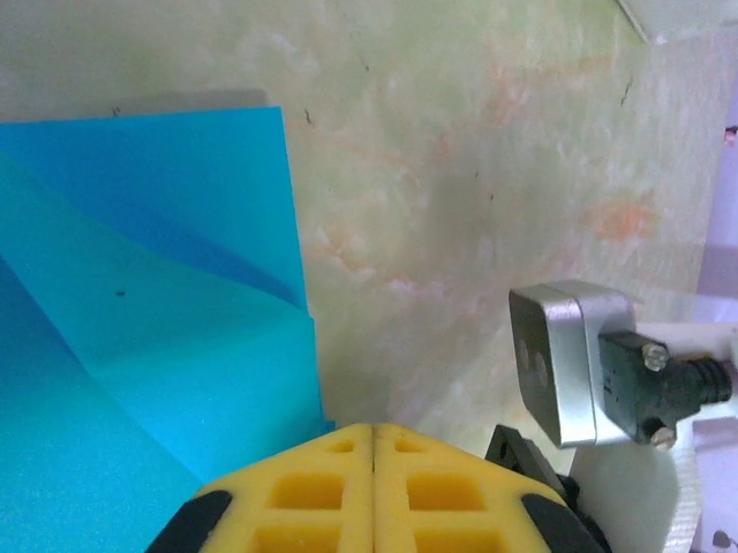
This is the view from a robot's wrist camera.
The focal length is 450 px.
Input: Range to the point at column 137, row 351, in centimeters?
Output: 10.7
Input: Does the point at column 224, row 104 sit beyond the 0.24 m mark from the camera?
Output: no
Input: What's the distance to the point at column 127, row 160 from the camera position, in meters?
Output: 0.100
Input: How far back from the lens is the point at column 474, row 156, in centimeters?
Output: 19.8
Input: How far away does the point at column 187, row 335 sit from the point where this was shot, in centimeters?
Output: 11.4
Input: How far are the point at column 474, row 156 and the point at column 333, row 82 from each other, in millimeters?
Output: 81
